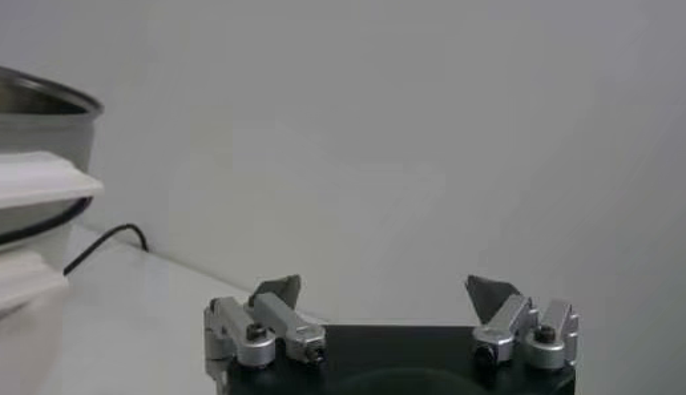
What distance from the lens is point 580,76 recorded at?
17.32 inches

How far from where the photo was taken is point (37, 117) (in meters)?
0.243

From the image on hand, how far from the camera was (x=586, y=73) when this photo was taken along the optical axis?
43.8cm

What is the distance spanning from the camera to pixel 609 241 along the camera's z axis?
1.506 ft

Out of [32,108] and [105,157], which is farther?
[105,157]

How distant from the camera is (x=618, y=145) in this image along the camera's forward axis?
1.445 ft

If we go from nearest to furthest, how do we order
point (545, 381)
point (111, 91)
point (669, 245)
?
point (545, 381), point (669, 245), point (111, 91)

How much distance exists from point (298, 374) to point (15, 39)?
0.738 metres

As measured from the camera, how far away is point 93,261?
56.5 centimetres

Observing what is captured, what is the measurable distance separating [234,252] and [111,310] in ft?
0.533

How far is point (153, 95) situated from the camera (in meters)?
0.593

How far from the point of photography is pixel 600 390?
49.0 cm

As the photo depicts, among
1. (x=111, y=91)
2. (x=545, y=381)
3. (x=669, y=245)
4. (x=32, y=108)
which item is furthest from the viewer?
(x=111, y=91)

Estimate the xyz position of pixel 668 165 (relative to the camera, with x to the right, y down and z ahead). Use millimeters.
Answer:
(337, -33, 430)

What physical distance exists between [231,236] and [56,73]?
34.8 centimetres

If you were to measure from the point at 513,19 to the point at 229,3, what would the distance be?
1.123ft

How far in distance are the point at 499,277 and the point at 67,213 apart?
16.75 inches

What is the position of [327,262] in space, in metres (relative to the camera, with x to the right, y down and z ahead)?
(-0.019, 0.082, 0.559)

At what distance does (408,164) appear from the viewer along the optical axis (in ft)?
1.668

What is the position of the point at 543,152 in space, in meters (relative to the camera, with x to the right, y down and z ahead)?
(0.219, -0.050, 0.464)

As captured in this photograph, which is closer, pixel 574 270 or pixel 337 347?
pixel 337 347

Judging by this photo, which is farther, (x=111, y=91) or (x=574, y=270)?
(x=111, y=91)

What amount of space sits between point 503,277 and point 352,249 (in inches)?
7.15
